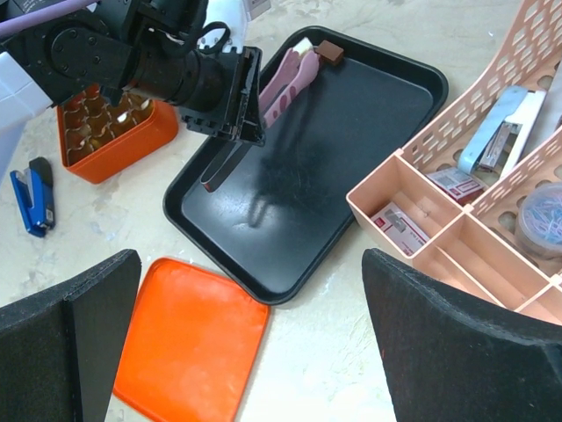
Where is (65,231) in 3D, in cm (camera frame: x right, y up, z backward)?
(-35.7, -3.4, -60.3)

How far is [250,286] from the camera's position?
45.1 centimetres

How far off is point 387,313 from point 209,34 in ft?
1.173

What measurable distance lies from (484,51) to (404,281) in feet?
1.533

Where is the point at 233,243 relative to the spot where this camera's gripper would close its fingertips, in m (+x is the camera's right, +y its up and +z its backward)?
(-0.051, -0.025, -0.344)

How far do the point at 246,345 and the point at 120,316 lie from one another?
337 millimetres

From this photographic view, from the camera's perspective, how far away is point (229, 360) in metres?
0.439

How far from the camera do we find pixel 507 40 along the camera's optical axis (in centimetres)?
34.3

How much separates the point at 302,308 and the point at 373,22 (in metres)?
0.401

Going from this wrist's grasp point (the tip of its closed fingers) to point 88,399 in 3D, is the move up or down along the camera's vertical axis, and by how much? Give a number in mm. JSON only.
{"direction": "down", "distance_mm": 34}

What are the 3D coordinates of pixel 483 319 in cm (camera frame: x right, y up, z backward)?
(4.2, -2.3, -8.1)

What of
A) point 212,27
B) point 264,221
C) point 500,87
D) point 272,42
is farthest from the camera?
point 272,42

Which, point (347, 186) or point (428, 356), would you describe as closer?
point (428, 356)

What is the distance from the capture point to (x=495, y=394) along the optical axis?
70 millimetres

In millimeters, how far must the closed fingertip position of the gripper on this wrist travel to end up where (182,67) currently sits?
251

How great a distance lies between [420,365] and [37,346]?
91 millimetres

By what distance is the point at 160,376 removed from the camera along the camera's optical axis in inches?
18.11

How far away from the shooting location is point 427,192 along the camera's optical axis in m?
0.373

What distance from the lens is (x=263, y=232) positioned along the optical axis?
19.08 inches

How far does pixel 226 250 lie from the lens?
0.494 m

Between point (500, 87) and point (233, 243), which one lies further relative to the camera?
point (233, 243)

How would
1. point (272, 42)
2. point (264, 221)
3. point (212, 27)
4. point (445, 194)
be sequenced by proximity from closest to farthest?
point (445, 194), point (212, 27), point (264, 221), point (272, 42)

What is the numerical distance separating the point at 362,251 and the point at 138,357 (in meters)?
0.315

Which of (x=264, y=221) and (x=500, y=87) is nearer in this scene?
(x=500, y=87)

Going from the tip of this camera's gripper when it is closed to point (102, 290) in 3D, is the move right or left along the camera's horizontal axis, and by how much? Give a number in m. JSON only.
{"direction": "left", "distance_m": 0.040}

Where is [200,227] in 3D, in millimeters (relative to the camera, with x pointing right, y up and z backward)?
(-112, -23, -519)

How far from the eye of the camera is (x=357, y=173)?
0.471 m
